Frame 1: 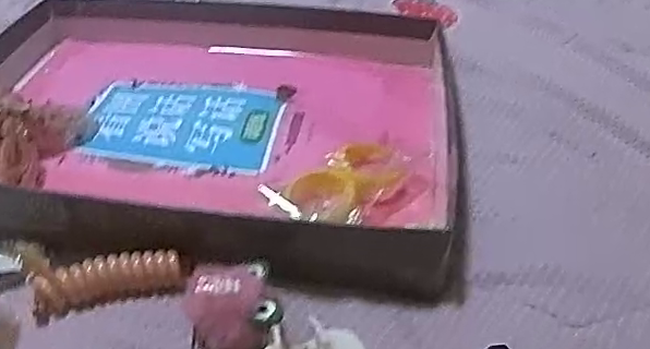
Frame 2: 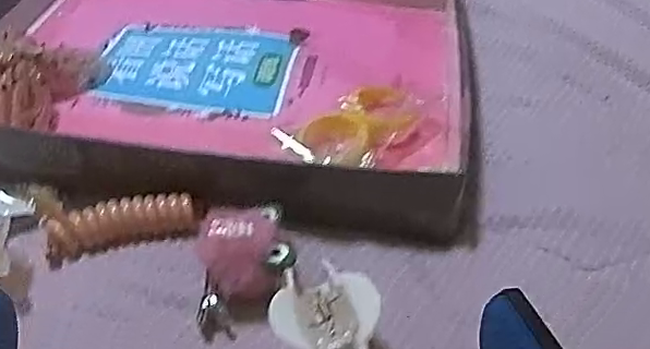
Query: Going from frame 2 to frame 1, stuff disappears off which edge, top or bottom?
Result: bottom
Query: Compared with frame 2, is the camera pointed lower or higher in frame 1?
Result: higher
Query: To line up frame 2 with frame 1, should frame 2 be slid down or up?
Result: down
